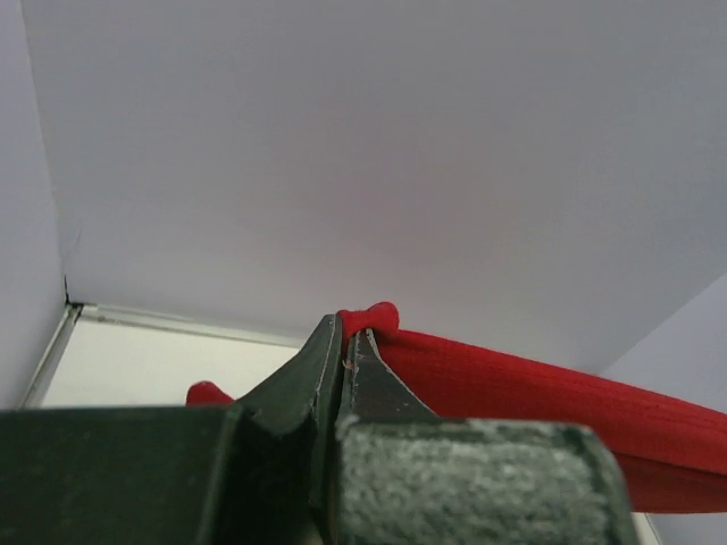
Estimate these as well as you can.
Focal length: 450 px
Q1. Is the spot at pixel (86, 221) or the spot at pixel (471, 368) the nearer one?
A1. The spot at pixel (471, 368).

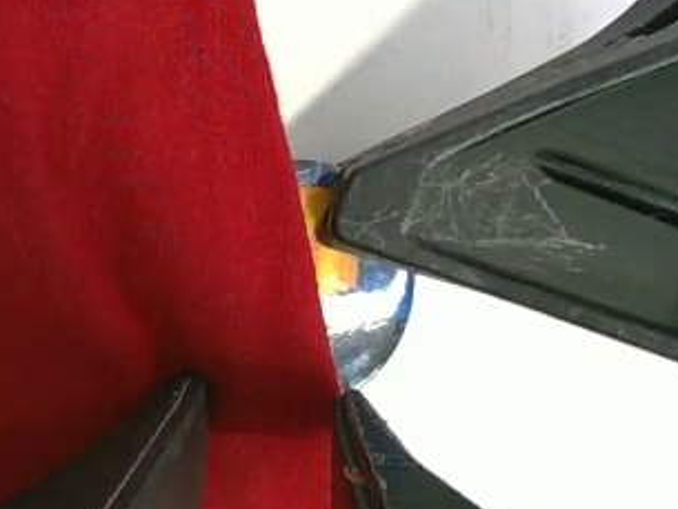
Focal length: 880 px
Q2. Is the spot at pixel (74, 394) or the spot at pixel (450, 447) the nearer one?
A2. The spot at pixel (74, 394).

